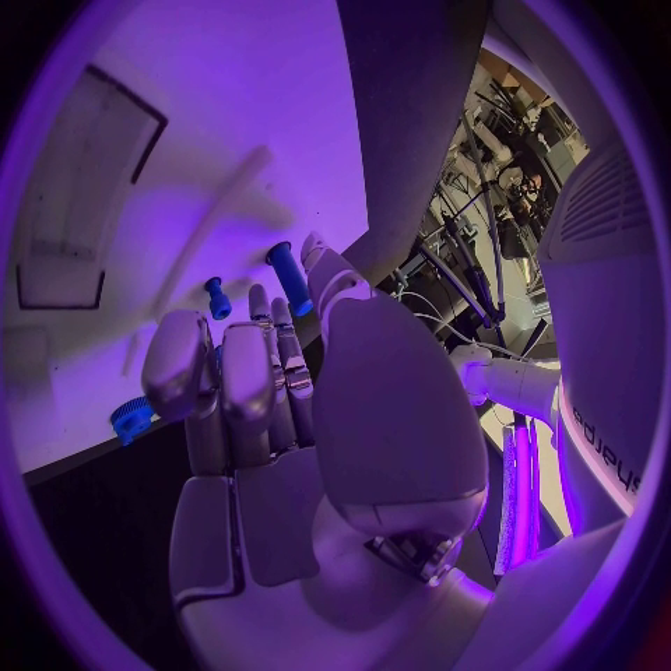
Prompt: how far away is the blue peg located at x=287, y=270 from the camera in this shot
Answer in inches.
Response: 4.9

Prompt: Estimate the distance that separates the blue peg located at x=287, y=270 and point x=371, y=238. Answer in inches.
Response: 6.8

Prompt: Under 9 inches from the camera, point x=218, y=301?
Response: yes

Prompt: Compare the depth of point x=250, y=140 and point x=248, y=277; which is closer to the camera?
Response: point x=250, y=140

